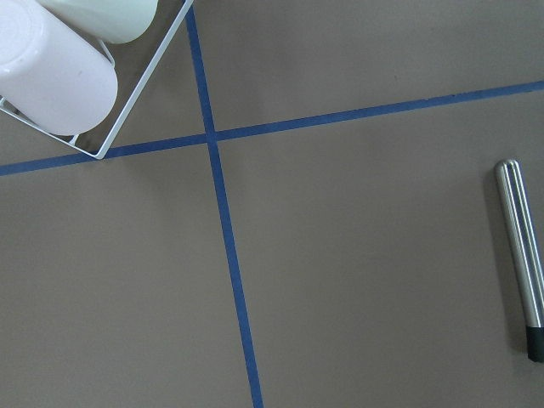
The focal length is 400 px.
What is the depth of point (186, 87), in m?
0.40
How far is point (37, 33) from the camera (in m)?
0.23
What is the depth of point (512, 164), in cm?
40.7
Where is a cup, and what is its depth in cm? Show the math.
Position in the image: (57, 80)
Edges: (14, 105), (74, 32)
Apparent span = sqrt((74 - 14)^2 + (105 - 32)^2) = 94 px
Physical span ≈ 6.3 cm
Depth = focal length * physical span / apparent span = 400 * 6.3 / 94 = 26.8 cm
